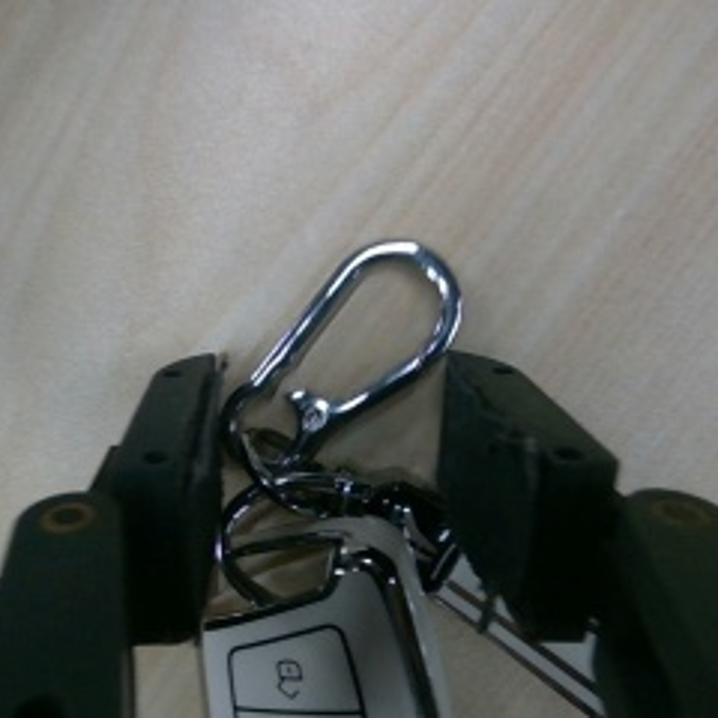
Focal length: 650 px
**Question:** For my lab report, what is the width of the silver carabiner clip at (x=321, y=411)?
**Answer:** 1.9 cm

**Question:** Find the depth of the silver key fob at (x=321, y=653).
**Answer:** 9.4 cm

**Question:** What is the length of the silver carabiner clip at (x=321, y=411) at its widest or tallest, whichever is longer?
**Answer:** 4.6 cm

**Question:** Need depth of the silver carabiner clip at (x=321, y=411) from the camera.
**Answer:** 11.0 cm

